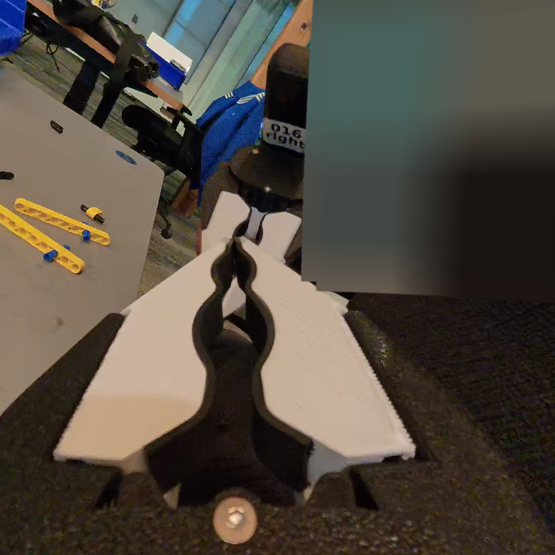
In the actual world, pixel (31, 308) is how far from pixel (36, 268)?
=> Around 4.0 cm
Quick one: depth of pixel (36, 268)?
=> Around 22.0 cm
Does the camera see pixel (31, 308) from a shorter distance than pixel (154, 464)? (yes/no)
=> No
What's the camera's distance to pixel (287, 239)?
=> Around 26.7 cm
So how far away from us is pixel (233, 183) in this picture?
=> Around 28.9 cm
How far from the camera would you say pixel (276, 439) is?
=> Around 7.1 cm
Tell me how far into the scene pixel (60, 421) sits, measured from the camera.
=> Around 6.5 cm
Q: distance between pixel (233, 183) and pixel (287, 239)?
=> Around 6.5 cm
